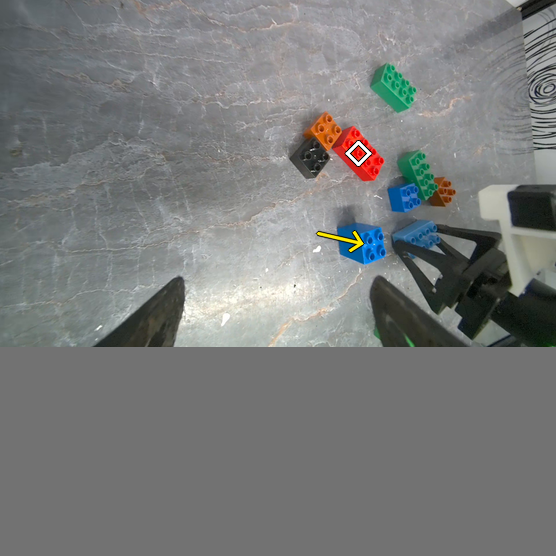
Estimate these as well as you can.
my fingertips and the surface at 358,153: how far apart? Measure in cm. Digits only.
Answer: 19
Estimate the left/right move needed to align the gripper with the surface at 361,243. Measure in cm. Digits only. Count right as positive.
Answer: 9
